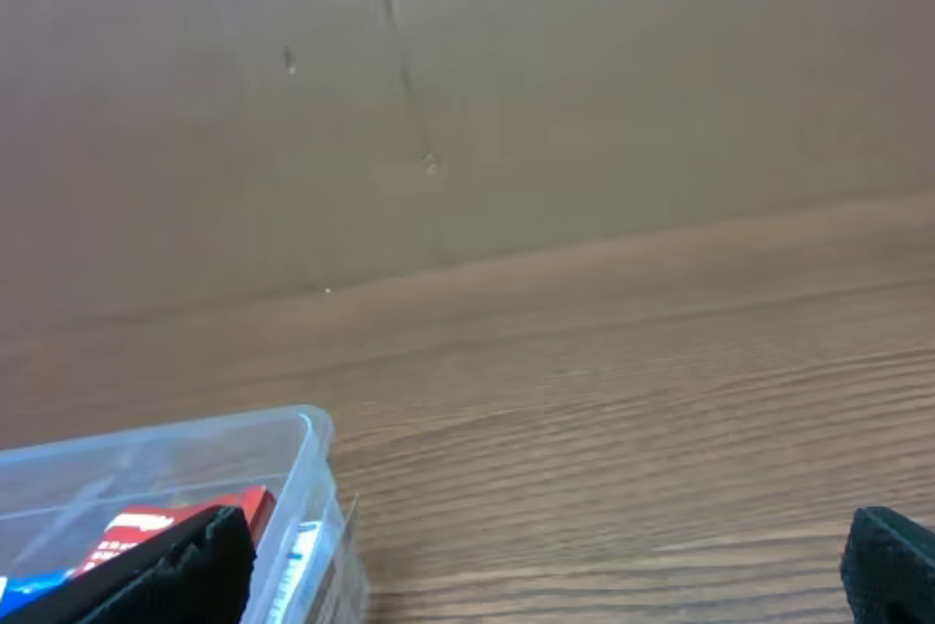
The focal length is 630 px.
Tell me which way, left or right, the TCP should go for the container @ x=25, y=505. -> left
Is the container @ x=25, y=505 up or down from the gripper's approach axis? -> down
